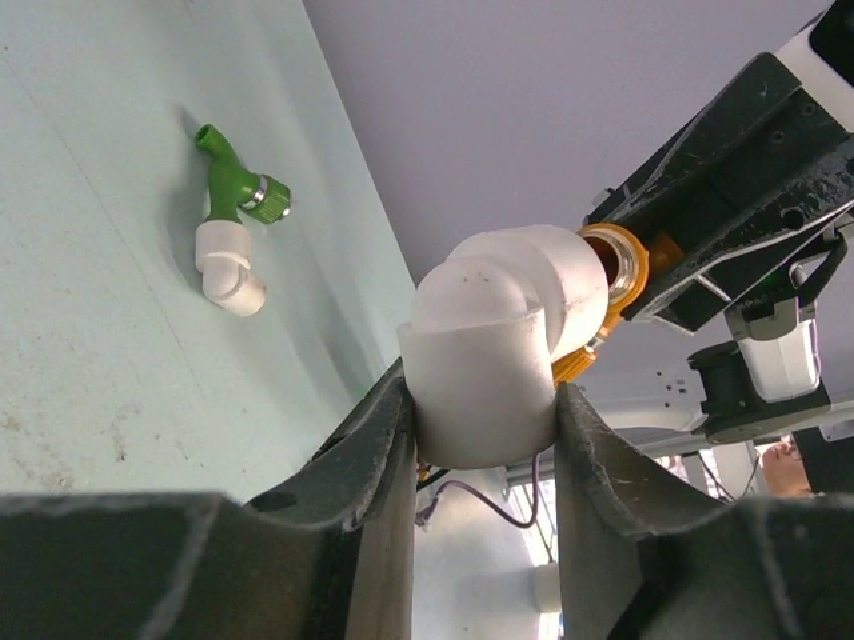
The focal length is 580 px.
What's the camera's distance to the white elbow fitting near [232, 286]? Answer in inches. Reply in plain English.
The estimated depth of the white elbow fitting near [232, 286] from the camera is 16.2 inches.
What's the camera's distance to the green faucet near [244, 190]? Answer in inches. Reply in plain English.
The estimated depth of the green faucet near [244, 190] from the camera is 18.0 inches.
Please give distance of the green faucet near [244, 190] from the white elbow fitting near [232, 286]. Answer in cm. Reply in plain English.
Measured point to point, the green faucet near [244, 190] and the white elbow fitting near [232, 286] are 9.4 centimeters apart.
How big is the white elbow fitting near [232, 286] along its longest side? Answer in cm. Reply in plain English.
The longest side of the white elbow fitting near [232, 286] is approximately 7.1 centimeters.
